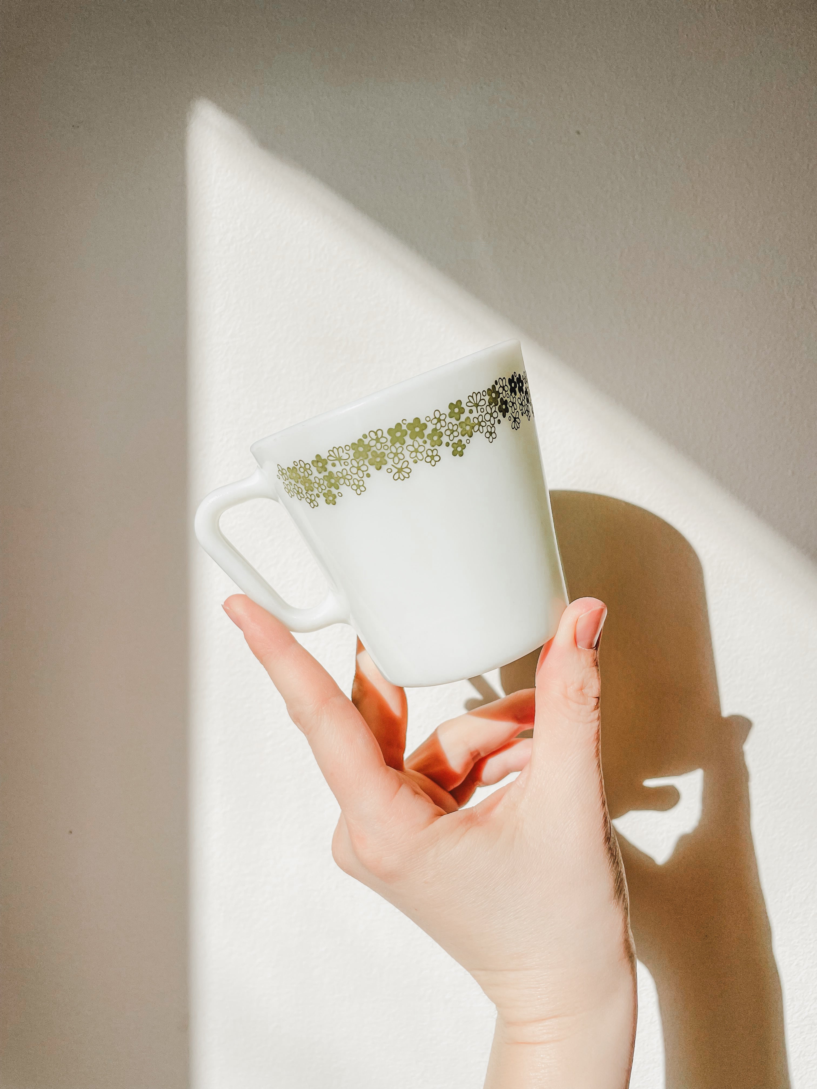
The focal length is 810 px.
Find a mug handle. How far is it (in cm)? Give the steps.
Location: (246, 568)
Edge pixels: (209, 494), (314, 629)
Apparent size = √((314 - 209)² + (629 - 494)²) = 171 px
Physical size ≈ 5.2 cm
Distance = focal length · physical size / apparent size = 810 · 5.2 / 171 = 24.6 cm
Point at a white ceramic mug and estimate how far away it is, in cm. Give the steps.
Location: (417, 521)
Edge pixels: (218, 488), (558, 563)
Apparent size = √((558 - 218)² + (563 - 488)²) = 348 px
Physical size ≈ 9.5 cm
Distance = focal length · physical size / apparent size = 810 · 9.5 / 348 = 22.1 cm
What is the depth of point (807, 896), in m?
0.327
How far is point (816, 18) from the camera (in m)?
0.299
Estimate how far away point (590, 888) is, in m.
0.250
